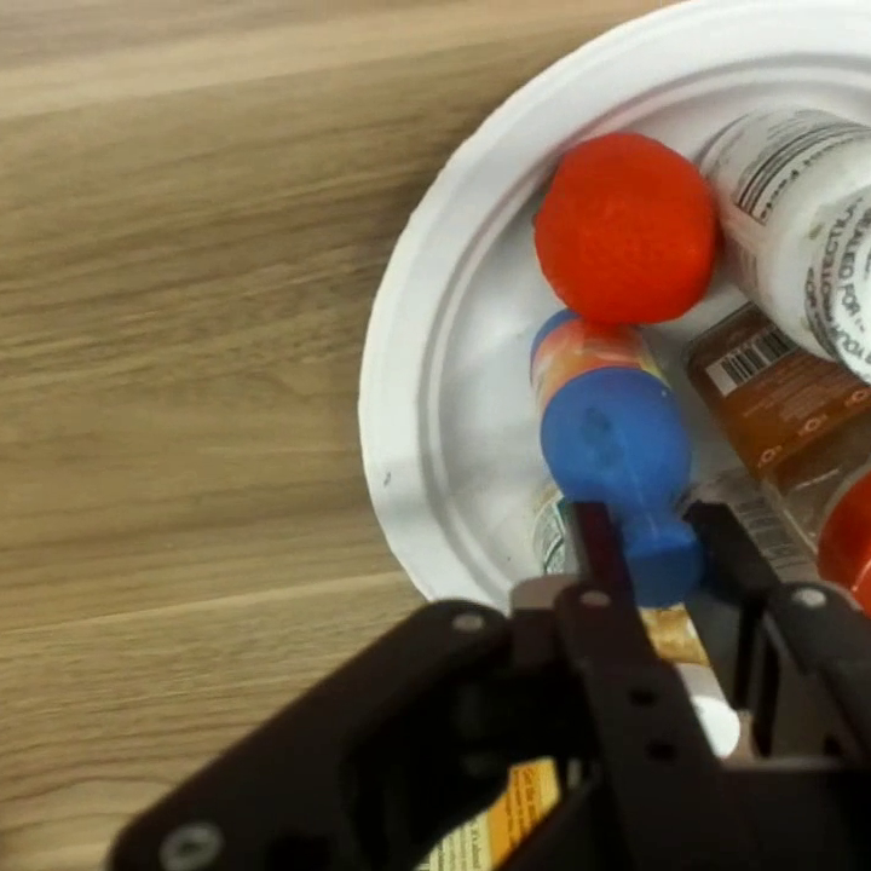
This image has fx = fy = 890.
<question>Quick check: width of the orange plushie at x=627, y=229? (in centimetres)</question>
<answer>4 cm</answer>
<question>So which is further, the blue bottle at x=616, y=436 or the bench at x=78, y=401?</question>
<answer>The bench, by depth.</answer>
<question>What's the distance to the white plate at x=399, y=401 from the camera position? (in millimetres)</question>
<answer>Approximately 239 mm.</answer>
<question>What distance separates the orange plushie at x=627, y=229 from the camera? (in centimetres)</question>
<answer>Around 20 cm.</answer>
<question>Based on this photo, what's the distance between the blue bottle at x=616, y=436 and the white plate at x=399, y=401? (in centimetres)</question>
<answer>~8 cm</answer>
